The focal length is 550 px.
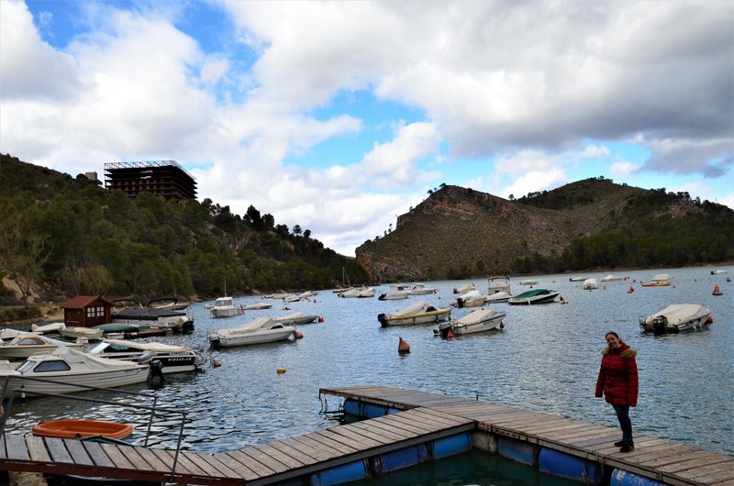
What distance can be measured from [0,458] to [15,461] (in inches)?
10.4

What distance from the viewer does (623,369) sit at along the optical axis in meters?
12.8

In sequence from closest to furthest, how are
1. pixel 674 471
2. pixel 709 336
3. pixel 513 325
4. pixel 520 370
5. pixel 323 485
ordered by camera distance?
pixel 674 471 < pixel 323 485 < pixel 520 370 < pixel 709 336 < pixel 513 325

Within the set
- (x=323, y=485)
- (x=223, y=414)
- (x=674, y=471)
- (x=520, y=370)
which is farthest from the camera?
(x=520, y=370)

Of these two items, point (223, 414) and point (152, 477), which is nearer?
point (152, 477)

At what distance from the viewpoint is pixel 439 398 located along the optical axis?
20828 millimetres

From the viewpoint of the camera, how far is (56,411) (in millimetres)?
25297

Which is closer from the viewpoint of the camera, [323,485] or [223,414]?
[323,485]

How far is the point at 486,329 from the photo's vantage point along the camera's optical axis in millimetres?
51344

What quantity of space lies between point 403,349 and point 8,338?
103 feet

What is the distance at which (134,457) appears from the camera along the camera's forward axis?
12953 mm

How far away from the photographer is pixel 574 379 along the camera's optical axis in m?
28.5

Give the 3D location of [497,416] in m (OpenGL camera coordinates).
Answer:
(4.15, -5.52, -17.61)

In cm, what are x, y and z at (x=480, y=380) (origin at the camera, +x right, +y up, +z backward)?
(596, -722, -2920)

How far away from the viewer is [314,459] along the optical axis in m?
14.2

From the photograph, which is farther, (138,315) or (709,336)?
(138,315)

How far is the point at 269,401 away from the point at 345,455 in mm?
12258

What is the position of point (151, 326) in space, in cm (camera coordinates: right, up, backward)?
(-2418, -943, -6234)

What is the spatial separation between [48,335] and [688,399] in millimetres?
56664

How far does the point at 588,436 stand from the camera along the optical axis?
48.7 ft

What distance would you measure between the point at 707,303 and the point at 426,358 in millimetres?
47421

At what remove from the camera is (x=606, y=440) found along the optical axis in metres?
14.4

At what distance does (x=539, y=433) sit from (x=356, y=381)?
16424 mm
